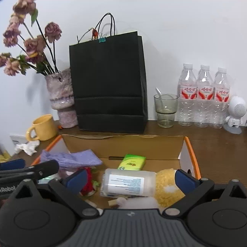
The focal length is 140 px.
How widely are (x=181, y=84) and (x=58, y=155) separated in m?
0.418

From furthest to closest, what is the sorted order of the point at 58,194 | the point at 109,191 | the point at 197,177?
the point at 109,191 → the point at 197,177 → the point at 58,194

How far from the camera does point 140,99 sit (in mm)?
424

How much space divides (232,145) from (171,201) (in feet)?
1.089

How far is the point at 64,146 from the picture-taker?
1.221 feet

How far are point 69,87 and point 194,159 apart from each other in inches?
19.24

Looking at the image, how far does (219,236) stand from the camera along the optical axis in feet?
0.097

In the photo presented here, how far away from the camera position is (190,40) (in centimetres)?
39.4

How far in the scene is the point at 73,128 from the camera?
1.891 feet

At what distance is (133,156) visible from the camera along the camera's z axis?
33.2 centimetres

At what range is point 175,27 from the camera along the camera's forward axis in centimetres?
38.9

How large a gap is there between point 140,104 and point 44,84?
0.548 metres

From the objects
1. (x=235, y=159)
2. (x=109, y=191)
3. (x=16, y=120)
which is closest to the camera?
(x=109, y=191)

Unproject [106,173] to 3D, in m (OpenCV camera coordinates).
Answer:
(-0.028, 0.080, 0.217)

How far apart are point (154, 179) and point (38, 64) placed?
1.891 feet

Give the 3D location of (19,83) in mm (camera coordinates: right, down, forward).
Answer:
(-669, -278, 704)

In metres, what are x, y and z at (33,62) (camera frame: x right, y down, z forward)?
(-0.317, -0.221, 0.389)

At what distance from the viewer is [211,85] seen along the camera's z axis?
15.73 inches

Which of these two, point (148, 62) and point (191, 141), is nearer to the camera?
point (191, 141)

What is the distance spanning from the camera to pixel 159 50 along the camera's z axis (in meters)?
0.447

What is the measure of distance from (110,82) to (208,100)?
1.093 feet

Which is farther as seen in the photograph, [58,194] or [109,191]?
[109,191]

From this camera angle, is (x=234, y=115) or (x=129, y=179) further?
(x=234, y=115)
